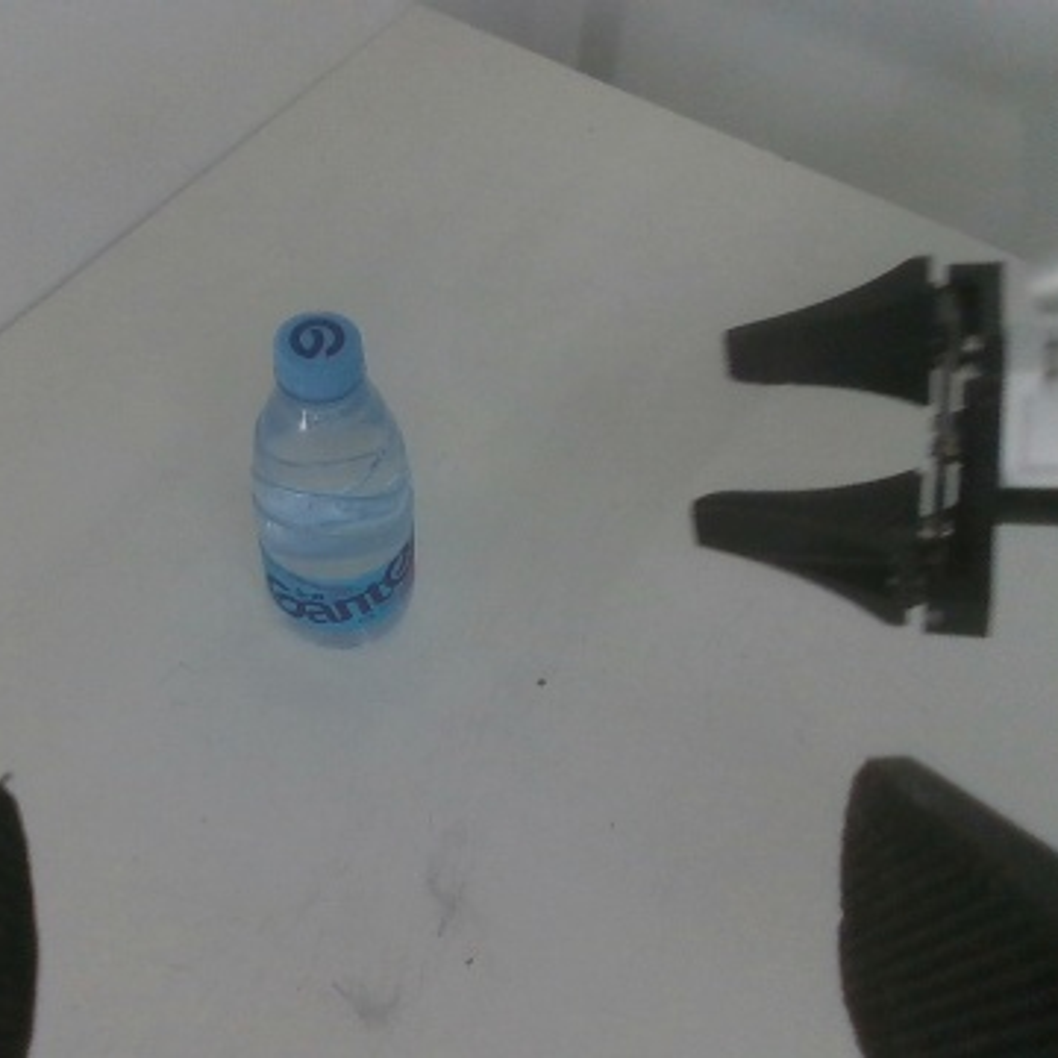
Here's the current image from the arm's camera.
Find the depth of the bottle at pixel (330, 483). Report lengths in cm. 48.5 cm.
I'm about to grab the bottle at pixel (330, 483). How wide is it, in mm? 63 mm.
